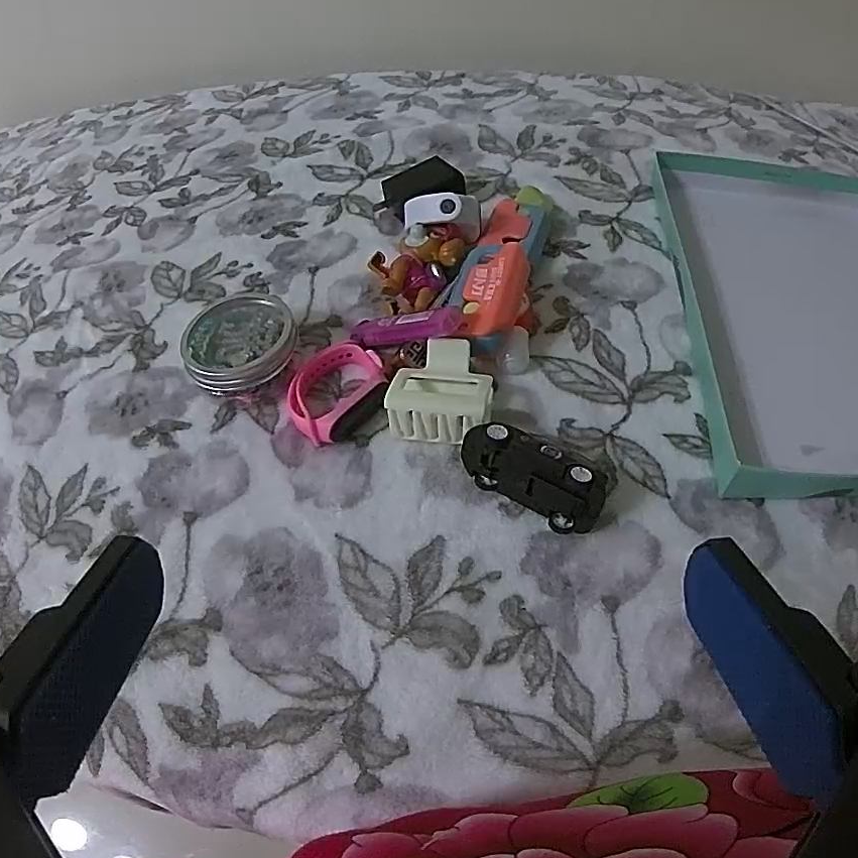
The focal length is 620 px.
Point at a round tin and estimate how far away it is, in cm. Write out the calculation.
Position in the image: (240, 343)
Edges: (184, 365), (295, 321)
Apparent size = sqrt((295 - 184)^2 + (365 - 321)^2) = 119 px
Physical size ≈ 6.9 cm
Depth = focal length * physical size / apparent size = 620 * 6.9 / 119 = 35.9 cm
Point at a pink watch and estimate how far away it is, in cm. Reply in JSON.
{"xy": [358, 406], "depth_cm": 32.7}
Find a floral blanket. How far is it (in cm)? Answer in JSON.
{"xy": [374, 639], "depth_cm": 25.5}
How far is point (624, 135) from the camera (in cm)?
52.6
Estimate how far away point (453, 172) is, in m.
0.45
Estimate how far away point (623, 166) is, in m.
0.49
